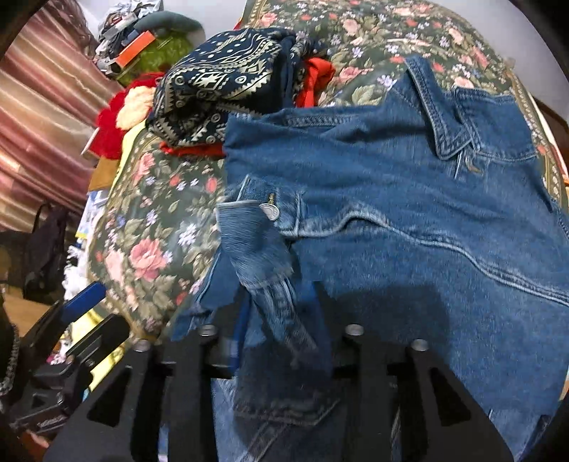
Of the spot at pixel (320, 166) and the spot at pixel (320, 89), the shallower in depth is the spot at pixel (320, 166).
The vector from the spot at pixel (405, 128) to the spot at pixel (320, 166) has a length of 3.6 in.
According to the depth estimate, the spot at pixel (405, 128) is 6.0 in from the camera.
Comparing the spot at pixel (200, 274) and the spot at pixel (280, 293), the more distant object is the spot at pixel (200, 274).
